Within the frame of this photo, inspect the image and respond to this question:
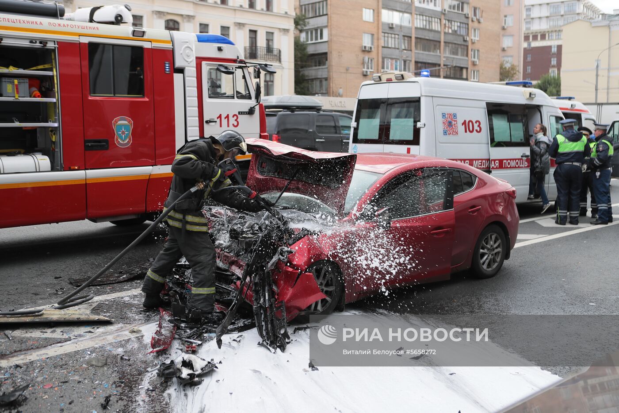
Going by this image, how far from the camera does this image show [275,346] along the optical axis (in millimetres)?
4465

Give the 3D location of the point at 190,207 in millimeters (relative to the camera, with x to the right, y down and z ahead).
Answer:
(-1033, 8, 4934)

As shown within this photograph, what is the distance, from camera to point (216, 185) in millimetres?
5051

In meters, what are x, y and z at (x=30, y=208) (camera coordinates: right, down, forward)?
(-3.42, 0.02, 6.95)

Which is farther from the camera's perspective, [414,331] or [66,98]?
[66,98]

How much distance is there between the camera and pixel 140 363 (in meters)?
4.22

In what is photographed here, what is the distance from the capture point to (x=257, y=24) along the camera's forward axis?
45.4 metres

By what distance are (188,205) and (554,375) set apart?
3.24 m

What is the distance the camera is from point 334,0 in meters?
55.3

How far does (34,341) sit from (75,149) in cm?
338

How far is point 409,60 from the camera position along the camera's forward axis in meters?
62.3

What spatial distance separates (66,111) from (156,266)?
10.2 ft

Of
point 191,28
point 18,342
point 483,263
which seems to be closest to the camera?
point 18,342

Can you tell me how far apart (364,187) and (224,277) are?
5.36 feet

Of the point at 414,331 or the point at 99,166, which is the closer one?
the point at 414,331

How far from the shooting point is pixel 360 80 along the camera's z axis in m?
58.0

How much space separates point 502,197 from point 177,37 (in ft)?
16.5

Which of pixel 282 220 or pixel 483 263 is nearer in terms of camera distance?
pixel 282 220

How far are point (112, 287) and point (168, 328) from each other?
1.77 metres

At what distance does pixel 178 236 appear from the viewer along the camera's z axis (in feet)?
16.4

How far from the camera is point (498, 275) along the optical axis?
23.1ft

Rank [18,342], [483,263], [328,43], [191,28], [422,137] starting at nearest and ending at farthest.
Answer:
[18,342], [483,263], [422,137], [191,28], [328,43]

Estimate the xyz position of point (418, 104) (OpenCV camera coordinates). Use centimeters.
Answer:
(183, -170, 950)
